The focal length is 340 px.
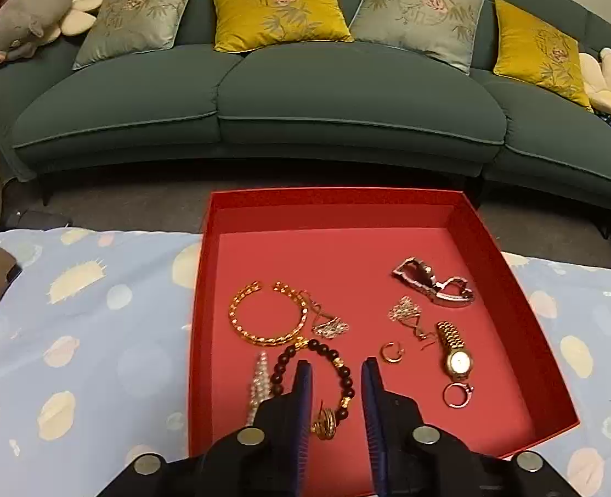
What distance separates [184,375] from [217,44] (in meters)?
1.00

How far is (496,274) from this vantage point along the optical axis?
0.26 m

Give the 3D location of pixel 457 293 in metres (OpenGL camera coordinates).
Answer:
(0.135, -0.038, -0.279)

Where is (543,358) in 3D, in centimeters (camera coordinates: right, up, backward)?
(17.1, -7.5, -19.1)

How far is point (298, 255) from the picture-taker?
0.30 m

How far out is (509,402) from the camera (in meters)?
0.21

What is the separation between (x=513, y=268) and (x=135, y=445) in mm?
372

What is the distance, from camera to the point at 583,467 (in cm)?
15.9

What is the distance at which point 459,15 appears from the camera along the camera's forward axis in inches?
33.39

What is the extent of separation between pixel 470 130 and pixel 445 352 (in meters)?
0.67

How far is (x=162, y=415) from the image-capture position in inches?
7.85

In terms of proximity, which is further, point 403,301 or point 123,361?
point 403,301

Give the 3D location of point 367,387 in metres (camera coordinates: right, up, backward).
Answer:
(0.020, -0.045, -0.102)

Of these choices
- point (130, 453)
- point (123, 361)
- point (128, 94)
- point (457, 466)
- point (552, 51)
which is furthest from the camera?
point (552, 51)

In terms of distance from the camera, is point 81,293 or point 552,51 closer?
point 81,293

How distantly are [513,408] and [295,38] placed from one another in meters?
1.05

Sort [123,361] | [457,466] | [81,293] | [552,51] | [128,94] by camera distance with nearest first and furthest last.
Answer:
[457,466] → [123,361] → [81,293] → [128,94] → [552,51]

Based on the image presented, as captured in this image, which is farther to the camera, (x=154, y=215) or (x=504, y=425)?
(x=154, y=215)

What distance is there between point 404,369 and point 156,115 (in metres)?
0.77

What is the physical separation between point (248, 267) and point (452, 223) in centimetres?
20.7

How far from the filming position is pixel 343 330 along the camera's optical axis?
0.827 ft

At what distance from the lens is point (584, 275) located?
305mm

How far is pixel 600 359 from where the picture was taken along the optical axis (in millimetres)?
228
